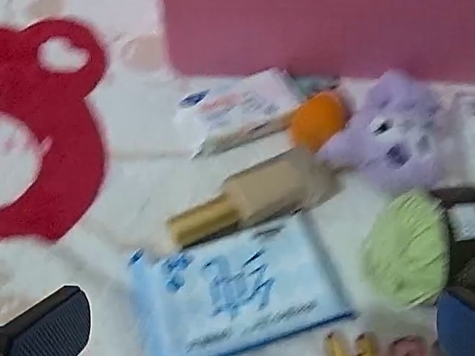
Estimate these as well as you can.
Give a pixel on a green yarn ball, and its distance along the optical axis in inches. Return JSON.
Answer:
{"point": [459, 243], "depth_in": 12}
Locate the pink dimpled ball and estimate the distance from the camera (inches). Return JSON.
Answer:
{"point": null, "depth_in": null}
